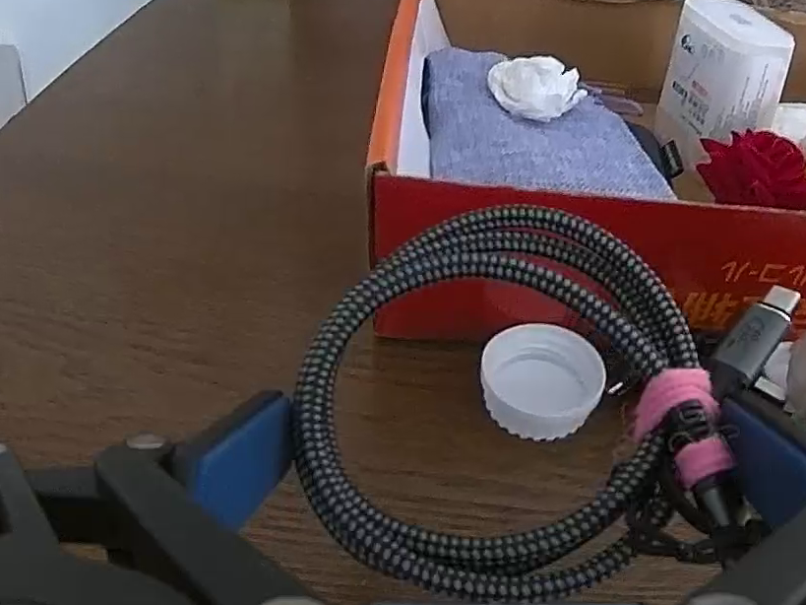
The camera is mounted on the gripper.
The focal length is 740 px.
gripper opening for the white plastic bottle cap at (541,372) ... 4.1 centimeters
